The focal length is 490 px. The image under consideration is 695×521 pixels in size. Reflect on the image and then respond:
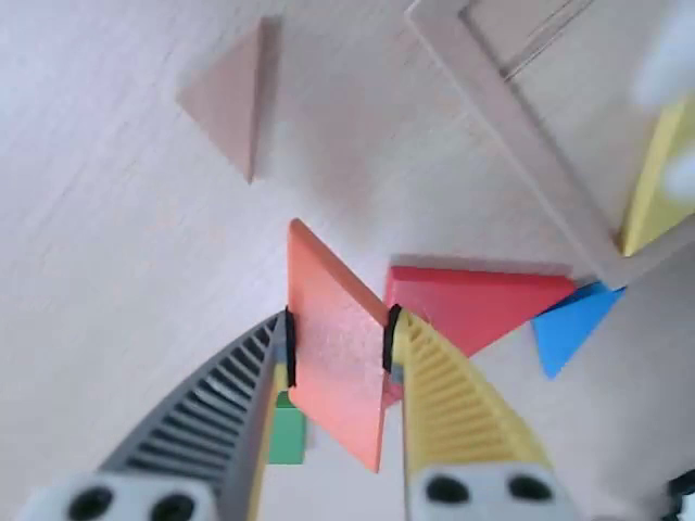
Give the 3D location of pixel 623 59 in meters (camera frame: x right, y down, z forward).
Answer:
(0.086, -0.058, 0.148)

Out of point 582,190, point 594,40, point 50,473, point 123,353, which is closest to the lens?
point 594,40

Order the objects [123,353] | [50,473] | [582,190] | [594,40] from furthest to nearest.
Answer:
[50,473] > [123,353] > [582,190] > [594,40]

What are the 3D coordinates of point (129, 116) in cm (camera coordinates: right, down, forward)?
(-6.5, -4.3, 15.6)

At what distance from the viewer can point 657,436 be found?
227mm

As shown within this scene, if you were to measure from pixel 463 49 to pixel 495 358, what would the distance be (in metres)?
0.120

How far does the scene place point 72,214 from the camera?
17.1 centimetres

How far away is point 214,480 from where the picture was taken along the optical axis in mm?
78

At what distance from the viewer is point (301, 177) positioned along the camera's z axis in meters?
0.165

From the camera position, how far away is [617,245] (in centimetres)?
17.9

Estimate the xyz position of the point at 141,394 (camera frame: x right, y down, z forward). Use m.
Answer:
(-0.082, 0.059, 0.209)

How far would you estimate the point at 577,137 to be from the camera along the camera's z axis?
0.524 feet

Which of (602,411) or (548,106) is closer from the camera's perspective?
(548,106)

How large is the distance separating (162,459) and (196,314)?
0.113 m

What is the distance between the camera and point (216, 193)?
168 millimetres

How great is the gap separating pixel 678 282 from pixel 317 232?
13.8cm

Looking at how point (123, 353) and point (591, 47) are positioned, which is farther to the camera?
point (123, 353)

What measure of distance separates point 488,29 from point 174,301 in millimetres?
141

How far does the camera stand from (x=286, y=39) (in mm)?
145

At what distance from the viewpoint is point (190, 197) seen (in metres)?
0.168

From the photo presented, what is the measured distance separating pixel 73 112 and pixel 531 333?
0.595 feet

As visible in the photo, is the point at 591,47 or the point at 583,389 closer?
the point at 591,47

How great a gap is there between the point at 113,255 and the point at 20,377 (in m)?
0.075
